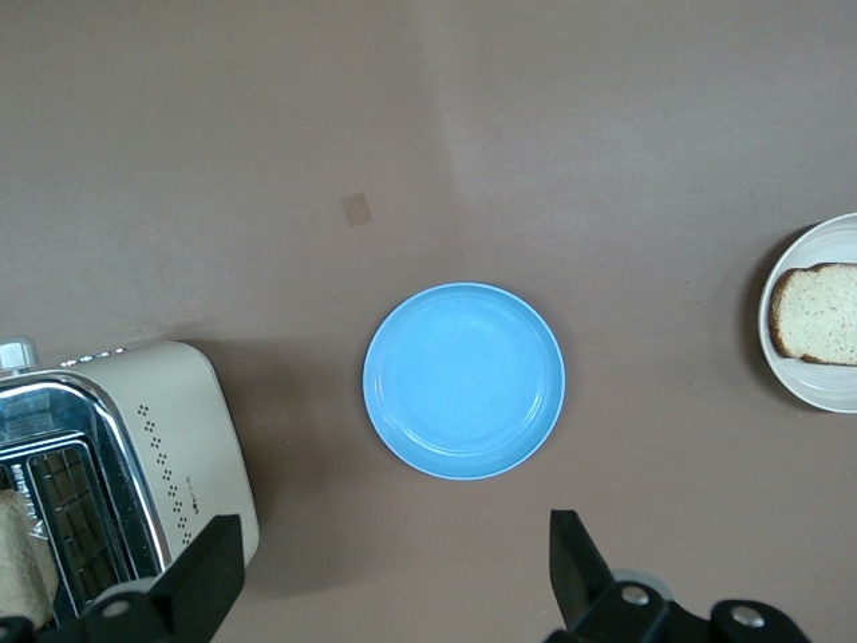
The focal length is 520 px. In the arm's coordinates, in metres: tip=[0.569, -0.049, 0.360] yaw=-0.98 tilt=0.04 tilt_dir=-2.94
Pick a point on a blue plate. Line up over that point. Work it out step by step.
Blue plate: at (462, 374)
Going straight down, the gripper lands at: (427, 345)
Gap right in the picture: about 0.034 m
Gap up in the picture: about -0.030 m
Picture right, in the arm's axes = (cos(yaw), sin(yaw)) = (cos(-0.98), sin(-0.98)) = (0.557, -0.830)
Picture up, in the arm's axes = (-sin(yaw), cos(yaw)) = (0.830, 0.557)
Move = gap right * picture right + gap up * picture up = 0.034 * (0.557, -0.830) + (-0.030) * (0.830, 0.557) = (-0.006, -0.045) m
New position = tip + move = (0.569, -0.049) + (-0.006, -0.045) = (0.563, -0.094) m
Length of the move = sqrt((-0.006)^2 + (-0.045)^2) = 0.045 m
Already lined up (within 0.02 m)? 0.045 >= 0.02, so no
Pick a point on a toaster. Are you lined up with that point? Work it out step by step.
Toaster: at (121, 452)
Going straight down, the gripper lands at: (427, 345)
Gap right in the picture: about -0.210 m
Gap up in the picture: about -0.044 m
Picture right, in the arm's axes = (cos(yaw), sin(yaw)) = (cos(-0.98), sin(-0.98)) = (0.557, -0.830)
Picture up, in the arm's axes = (-sin(yaw), cos(yaw)) = (0.830, 0.557)
Move = gap right * picture right + gap up * picture up = -0.210 * (0.557, -0.830) + (-0.044) * (0.830, 0.557) = (-0.153, 0.150) m
New position = tip + move = (0.569, -0.049) + (-0.153, 0.150) = (0.416, 0.101) m
Length of the move = sqrt((-0.153)^2 + 0.150^2) = 0.214 m
Lined up (within 0.02 m)? 0.214 >= 0.02, so no
